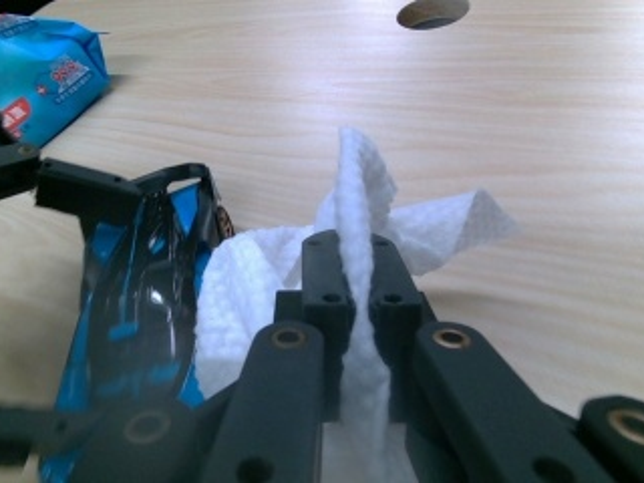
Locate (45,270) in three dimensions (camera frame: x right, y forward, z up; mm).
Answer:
(-152, 234, -16)

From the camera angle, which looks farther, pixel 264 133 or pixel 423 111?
pixel 264 133

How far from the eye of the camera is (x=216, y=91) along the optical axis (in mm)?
312

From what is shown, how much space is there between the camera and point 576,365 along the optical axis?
14.3 cm

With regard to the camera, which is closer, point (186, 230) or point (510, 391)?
point (510, 391)

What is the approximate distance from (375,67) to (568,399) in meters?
0.220

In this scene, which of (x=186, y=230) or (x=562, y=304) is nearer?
(x=562, y=304)

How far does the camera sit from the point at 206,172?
207 mm

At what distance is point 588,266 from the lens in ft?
0.537

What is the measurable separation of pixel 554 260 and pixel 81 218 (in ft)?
0.659

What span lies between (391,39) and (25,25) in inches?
10.79

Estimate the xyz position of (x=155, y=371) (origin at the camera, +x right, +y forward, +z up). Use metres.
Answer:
(-0.056, 0.144, -0.043)

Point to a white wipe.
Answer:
[365,216]

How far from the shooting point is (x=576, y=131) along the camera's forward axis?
0.206 metres

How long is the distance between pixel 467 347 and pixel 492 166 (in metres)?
0.160

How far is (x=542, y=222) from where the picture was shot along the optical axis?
0.590 feet

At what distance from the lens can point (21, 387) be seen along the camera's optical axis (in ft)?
0.620

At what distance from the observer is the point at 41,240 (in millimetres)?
252
